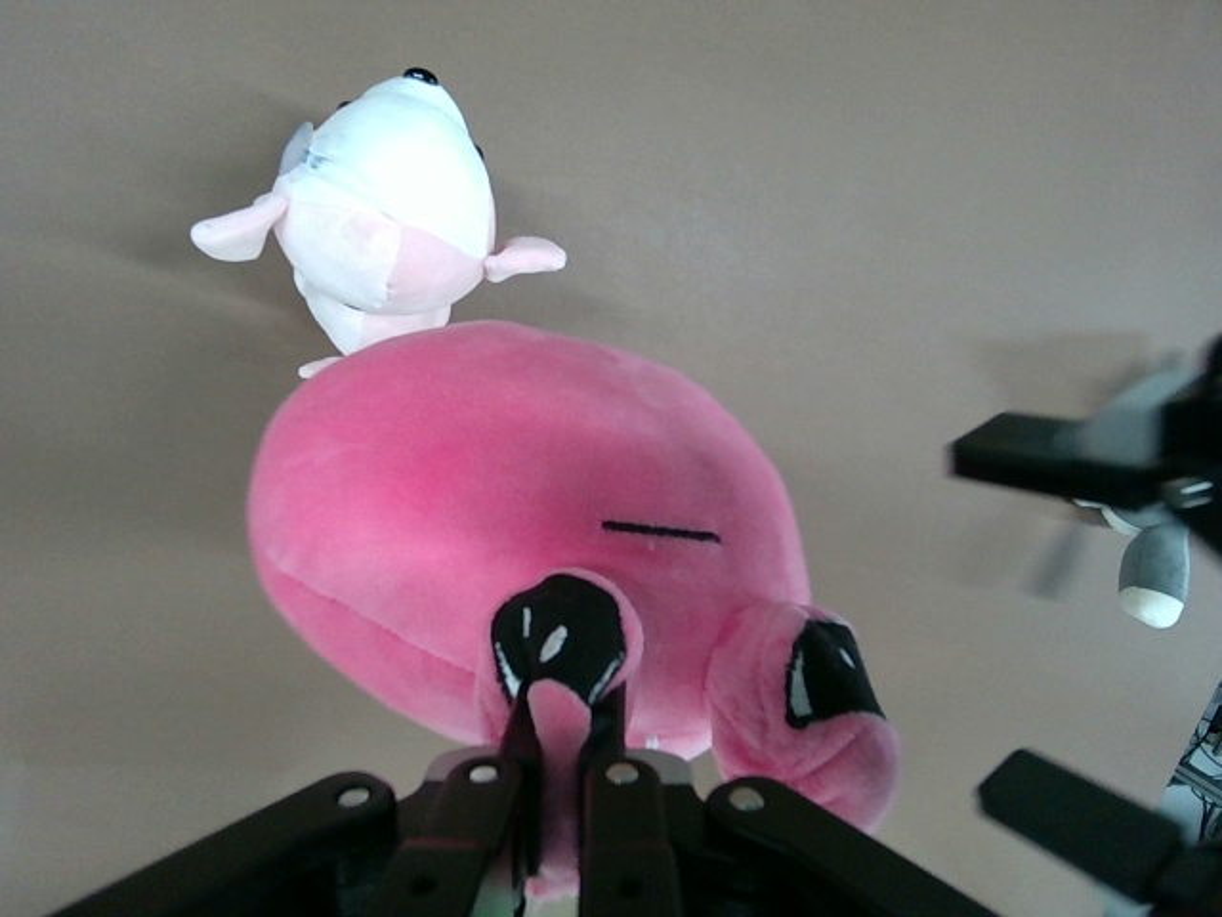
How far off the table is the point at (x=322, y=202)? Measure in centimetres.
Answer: 15.9 cm.
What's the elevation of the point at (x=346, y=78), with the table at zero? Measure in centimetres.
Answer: 0.0 cm.
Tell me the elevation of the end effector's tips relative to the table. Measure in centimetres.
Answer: 39.1 cm.
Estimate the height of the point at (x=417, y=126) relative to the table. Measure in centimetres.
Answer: 15.2 cm.
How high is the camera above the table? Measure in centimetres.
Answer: 52.6 cm.
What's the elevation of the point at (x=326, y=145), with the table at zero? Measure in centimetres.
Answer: 15.2 cm.
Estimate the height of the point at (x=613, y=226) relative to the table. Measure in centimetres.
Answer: 0.0 cm.
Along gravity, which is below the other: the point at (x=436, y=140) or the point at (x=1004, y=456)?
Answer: The point at (x=436, y=140).
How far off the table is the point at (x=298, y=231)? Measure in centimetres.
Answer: 15.0 cm.
